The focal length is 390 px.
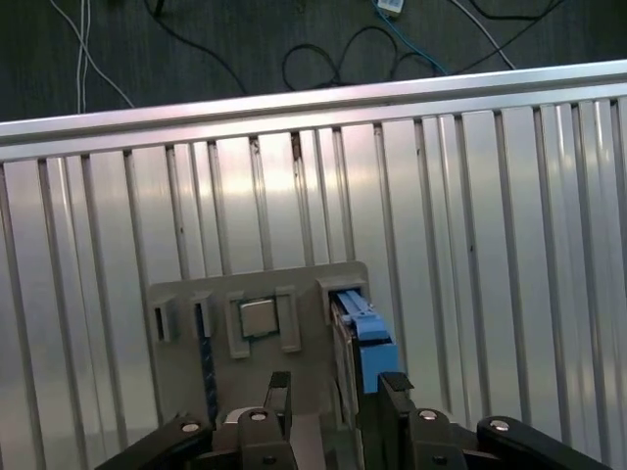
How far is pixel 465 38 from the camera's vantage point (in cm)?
120.8

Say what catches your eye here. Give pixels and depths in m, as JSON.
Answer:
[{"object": "disk", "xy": [364, 338], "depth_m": 0.213}, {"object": "small square silver processor chip", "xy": [257, 315], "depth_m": 0.356}]

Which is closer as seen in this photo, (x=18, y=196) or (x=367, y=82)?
(x=18, y=196)

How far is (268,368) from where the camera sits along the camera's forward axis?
367 millimetres

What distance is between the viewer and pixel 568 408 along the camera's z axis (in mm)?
389

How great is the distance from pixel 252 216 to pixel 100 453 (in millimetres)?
272

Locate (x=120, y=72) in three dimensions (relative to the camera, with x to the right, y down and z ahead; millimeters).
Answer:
(-579, -507, 1172)

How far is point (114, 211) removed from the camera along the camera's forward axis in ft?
1.20

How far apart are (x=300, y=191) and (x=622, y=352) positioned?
0.36m

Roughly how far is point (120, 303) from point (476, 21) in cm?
132.3

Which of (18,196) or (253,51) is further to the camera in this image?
(253,51)

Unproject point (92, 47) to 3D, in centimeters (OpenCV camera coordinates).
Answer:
(-66.5, -58.5, 116.9)

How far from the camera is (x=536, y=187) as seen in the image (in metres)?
0.38

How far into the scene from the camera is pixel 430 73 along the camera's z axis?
1.21 metres

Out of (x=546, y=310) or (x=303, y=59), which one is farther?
(x=303, y=59)

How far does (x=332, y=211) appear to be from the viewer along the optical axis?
0.37 meters

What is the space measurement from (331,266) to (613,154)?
30.4 cm

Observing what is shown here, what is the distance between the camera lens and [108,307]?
1.228 ft
